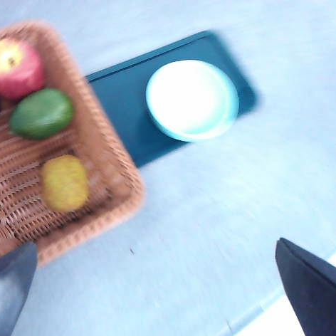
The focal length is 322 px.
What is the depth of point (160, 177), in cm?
47.1
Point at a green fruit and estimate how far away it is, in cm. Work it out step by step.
Pixel: (41, 112)
Opposite edges: (10, 130), (70, 100)
Span in pixels = sqrt((70 - 10)^2 + (130 - 100)^2) = 67 px
Actual span: about 8.3 cm
Distance = focal length * actual span / span in pixels = 322 * 8.3 / 67 = 39.9 cm
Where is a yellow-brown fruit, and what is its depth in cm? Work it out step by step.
Pixel: (65, 184)
Opposite edges: (64, 155), (66, 212)
Span in pixels = sqrt((66 - 64)^2 + (212 - 155)^2) = 57 px
Actual span: about 6.9 cm
Distance = focal length * actual span / span in pixels = 322 * 6.9 / 57 = 39.0 cm
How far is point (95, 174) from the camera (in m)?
0.442
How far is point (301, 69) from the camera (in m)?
0.580
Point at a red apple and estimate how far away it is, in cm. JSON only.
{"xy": [13, 67], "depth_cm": 39.4}
